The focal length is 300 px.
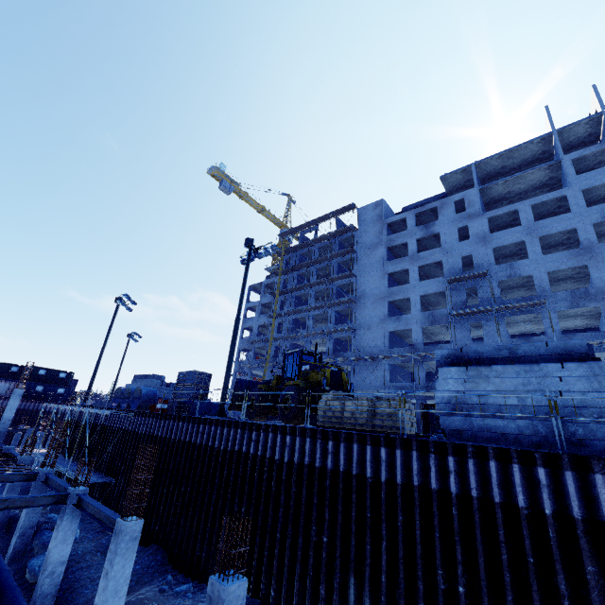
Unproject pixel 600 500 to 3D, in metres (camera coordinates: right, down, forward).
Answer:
(6.37, 4.23, 6.46)

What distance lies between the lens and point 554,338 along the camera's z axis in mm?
26609

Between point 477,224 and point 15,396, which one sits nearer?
point 15,396

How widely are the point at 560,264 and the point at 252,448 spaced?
32138 mm

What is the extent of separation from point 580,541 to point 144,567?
16171 mm

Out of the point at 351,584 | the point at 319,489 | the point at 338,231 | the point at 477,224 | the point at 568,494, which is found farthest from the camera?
the point at 338,231

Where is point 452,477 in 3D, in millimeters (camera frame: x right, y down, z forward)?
(4071, 4764, 8219)

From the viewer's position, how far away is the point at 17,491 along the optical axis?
18.1 metres

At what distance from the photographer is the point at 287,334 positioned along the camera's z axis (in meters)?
47.7

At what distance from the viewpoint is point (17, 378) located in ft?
162

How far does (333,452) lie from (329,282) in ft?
118

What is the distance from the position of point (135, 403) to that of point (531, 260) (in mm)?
37971

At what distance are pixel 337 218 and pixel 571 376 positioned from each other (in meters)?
44.9

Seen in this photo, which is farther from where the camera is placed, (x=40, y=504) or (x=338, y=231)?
(x=338, y=231)

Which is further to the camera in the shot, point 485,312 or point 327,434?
point 485,312

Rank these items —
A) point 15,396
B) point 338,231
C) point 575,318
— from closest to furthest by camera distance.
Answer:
point 15,396 → point 575,318 → point 338,231

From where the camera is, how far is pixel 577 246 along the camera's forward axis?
32031mm

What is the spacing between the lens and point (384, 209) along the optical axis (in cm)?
4456

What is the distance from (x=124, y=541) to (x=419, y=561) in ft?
28.4

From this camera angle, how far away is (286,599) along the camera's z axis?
988cm

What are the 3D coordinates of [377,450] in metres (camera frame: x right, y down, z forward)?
(2.44, 4.81, 9.84)

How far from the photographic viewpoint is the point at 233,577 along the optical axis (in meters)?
6.56

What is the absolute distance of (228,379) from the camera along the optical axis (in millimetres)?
16922
